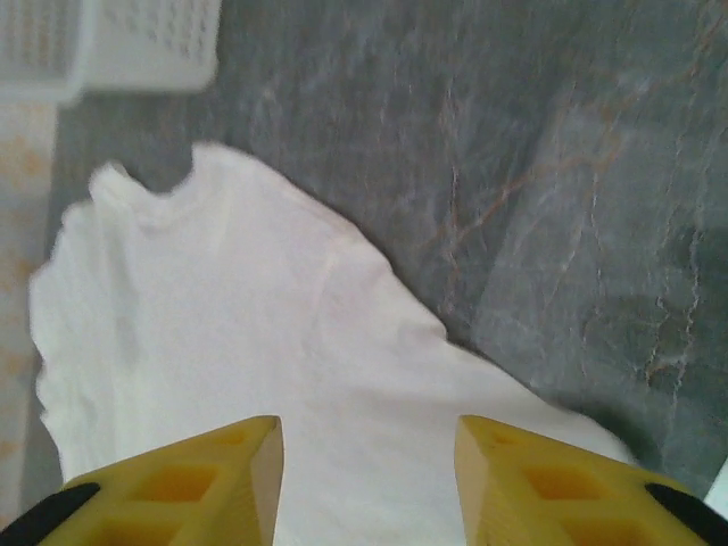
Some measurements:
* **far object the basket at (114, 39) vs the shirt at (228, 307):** the shirt
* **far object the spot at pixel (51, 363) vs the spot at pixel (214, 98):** the spot at pixel (51, 363)
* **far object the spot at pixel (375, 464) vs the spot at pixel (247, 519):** the spot at pixel (375, 464)
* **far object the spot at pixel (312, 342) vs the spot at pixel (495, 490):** the spot at pixel (312, 342)
